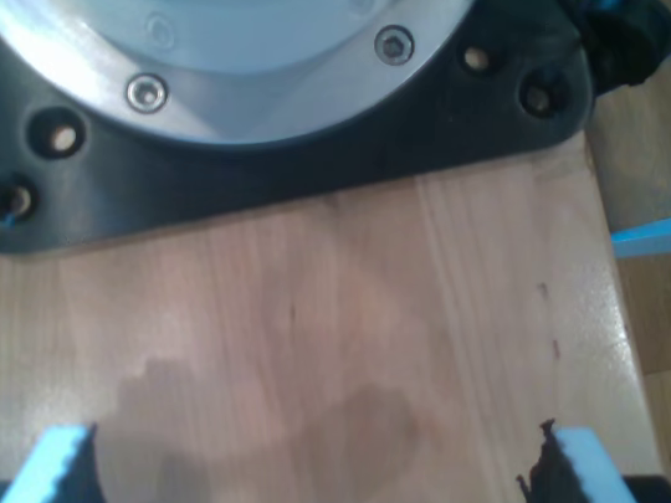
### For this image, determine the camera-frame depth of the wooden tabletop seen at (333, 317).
About 18 centimeters

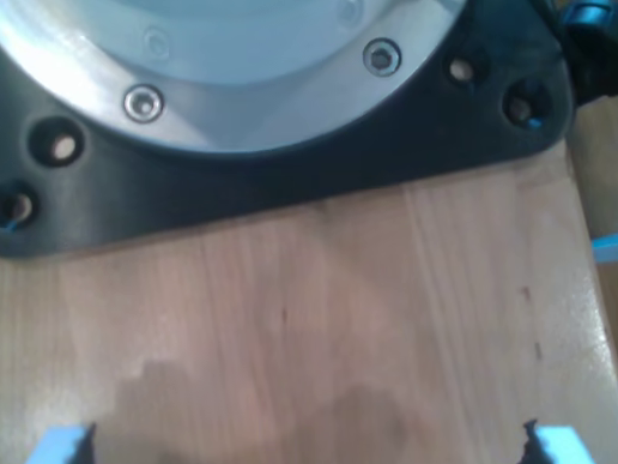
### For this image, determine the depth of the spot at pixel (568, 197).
About 18 centimeters

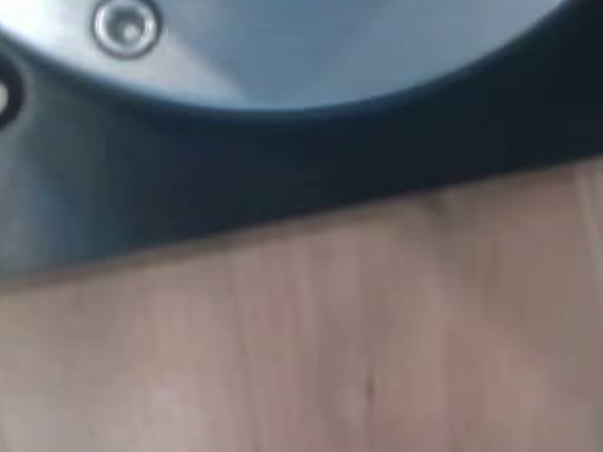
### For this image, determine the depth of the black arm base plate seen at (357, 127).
About 16 centimeters

